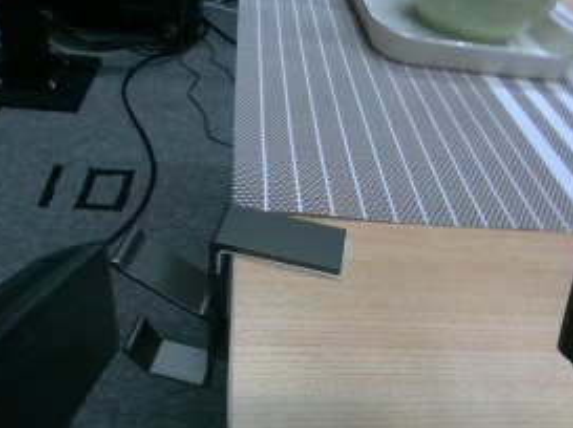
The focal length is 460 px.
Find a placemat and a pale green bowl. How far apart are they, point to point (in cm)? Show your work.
Placemat: at (378, 139), depth ≈ 22.0 cm
Pale green bowl: at (477, 17), depth ≈ 29.4 cm
Difference across the image ≈ 12.4 cm
Depth difference = 29.4 − 22.0 = 7.4 cm
Distance = √(difference across the image² + depth difference²) = √(12.4² + 7.4²) = 14.4 cm
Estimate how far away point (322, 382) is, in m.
0.13
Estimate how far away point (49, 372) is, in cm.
6.6
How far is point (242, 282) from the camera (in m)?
0.15
